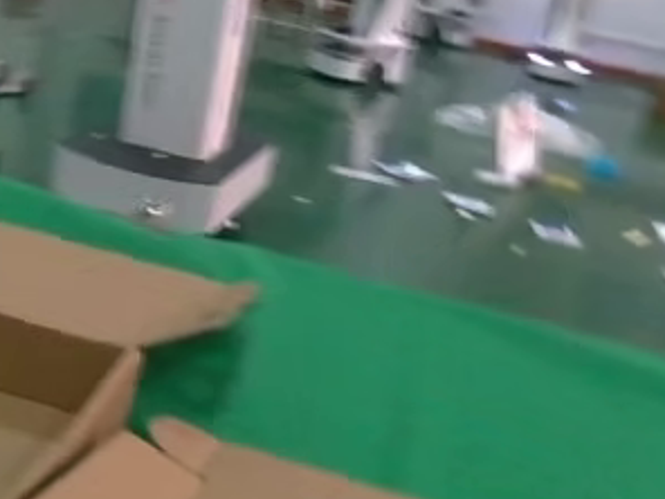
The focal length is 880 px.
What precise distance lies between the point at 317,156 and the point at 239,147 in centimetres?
108.8

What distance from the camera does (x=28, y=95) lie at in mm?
4107

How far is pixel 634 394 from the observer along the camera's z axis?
2.271 feet

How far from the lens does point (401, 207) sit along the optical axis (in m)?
3.59

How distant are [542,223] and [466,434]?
10.788ft

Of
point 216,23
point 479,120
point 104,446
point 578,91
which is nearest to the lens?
point 104,446

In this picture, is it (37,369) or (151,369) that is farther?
(151,369)

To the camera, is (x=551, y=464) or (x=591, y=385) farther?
(x=591, y=385)

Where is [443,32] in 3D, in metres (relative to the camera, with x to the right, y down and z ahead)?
(0.811, -1.615, 6.640)

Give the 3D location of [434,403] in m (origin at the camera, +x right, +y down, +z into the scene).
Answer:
(0.067, 0.103, 0.616)

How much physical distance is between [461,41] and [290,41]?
136.3 centimetres

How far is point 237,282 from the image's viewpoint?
2.375 feet

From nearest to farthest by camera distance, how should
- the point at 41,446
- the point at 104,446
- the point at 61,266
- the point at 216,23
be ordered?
the point at 104,446 < the point at 41,446 < the point at 61,266 < the point at 216,23

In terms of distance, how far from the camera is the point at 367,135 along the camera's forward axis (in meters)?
4.50

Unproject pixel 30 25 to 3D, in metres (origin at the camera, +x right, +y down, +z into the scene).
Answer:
(-1.966, -1.460, 5.484)

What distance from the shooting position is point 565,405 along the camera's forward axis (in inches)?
25.78

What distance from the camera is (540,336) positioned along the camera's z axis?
743 mm

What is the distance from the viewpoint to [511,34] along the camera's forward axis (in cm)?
661.9

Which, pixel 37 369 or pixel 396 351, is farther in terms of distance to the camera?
pixel 396 351

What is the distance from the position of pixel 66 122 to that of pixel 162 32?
1443 millimetres

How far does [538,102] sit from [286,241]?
3.55 meters

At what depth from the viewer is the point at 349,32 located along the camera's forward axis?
18.033 feet

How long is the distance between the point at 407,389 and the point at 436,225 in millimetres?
2881
